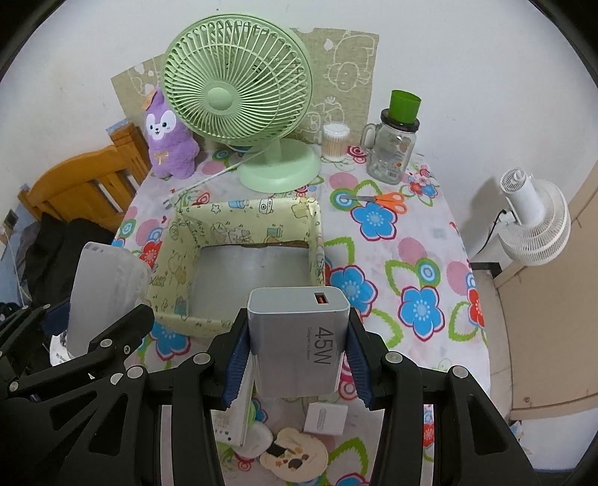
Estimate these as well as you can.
pixel (x=129, y=346) depth estimate: 3.5 inches.
pixel (x=316, y=206) z-depth: 10.5 inches.
pixel (x=272, y=281) farther than pixel (x=346, y=319) by: 8.8 inches.
distance to pixel (x=435, y=287) minus distance to pixel (x=274, y=297): 8.1 inches.
camera range to pixel (x=308, y=350): 3.8 inches.
